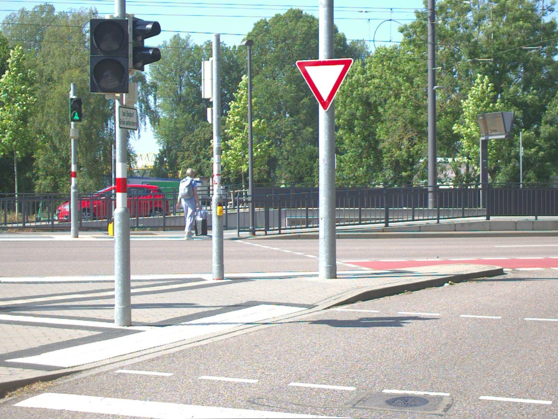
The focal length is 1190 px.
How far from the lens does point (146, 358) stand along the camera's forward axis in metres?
10.2

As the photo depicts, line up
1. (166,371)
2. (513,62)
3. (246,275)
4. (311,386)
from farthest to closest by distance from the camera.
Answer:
(513,62), (246,275), (166,371), (311,386)

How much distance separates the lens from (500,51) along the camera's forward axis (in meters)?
77.9

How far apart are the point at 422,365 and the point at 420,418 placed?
2.36 m

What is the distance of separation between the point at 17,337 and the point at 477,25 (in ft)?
229

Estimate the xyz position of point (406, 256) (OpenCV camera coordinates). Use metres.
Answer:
(2.38, 0.87, 22.30)

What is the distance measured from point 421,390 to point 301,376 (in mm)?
1008

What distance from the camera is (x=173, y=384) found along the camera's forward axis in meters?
8.91

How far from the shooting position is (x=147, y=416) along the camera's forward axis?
7743 mm

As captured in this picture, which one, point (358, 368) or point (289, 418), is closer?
point (289, 418)

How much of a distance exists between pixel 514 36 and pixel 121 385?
241 feet

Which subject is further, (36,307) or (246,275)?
(246,275)

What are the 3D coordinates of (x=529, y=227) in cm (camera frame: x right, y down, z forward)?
(643, 46, 3064)

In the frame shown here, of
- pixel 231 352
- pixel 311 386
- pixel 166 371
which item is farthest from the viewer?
pixel 231 352

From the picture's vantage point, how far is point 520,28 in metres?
78.1

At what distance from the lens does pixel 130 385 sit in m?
8.79

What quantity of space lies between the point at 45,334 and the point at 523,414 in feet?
17.5

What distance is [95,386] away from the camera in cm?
873

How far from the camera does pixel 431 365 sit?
9980 millimetres

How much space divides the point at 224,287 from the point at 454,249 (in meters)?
9.18

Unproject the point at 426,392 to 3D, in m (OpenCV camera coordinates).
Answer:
(1.08, 1.33, 8.77)

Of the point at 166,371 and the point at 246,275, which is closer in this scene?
the point at 166,371

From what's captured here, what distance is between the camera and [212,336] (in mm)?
11692
